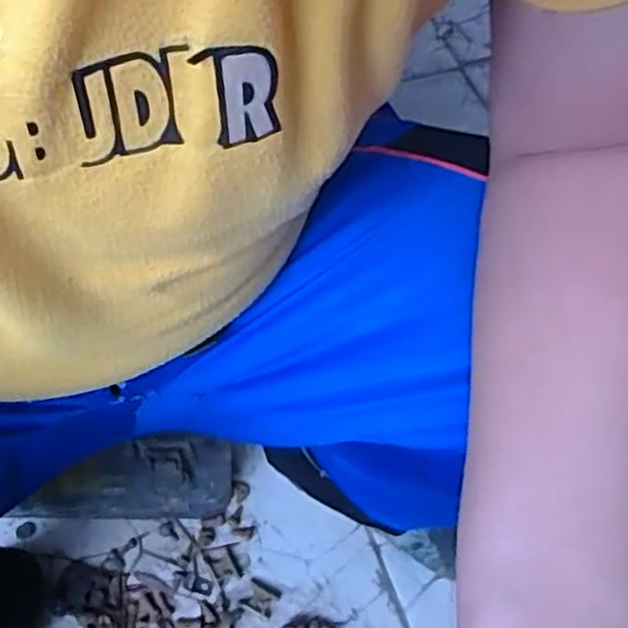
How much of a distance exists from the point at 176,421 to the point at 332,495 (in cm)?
33.4

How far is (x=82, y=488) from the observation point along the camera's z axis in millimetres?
670

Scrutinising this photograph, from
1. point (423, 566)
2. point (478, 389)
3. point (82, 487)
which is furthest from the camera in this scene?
point (423, 566)

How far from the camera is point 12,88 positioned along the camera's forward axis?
0.20 meters

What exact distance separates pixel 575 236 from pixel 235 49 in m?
0.17

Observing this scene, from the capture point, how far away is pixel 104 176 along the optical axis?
243 mm

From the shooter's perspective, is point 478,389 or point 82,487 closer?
point 478,389

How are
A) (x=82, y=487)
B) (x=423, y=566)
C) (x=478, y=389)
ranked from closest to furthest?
1. (x=478, y=389)
2. (x=82, y=487)
3. (x=423, y=566)

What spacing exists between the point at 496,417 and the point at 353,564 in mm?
508

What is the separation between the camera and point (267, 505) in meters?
0.79

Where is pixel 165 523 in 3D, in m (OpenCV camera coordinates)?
(-0.165, 0.231, 0.766)

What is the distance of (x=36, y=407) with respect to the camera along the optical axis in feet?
1.43

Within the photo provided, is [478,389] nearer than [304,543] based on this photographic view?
Yes

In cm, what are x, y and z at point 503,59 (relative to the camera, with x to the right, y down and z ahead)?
(7.5, -10.3, 33.0)

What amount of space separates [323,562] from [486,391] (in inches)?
19.74

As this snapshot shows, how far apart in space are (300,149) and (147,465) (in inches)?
16.67

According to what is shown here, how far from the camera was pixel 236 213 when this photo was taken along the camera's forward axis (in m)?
0.28

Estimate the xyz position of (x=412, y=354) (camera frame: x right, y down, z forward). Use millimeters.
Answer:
(52, 26, 423)

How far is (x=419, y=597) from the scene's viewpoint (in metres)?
0.75

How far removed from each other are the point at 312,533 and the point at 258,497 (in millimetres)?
70

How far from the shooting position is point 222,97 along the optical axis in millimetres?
222

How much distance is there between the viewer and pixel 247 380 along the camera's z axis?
465 mm
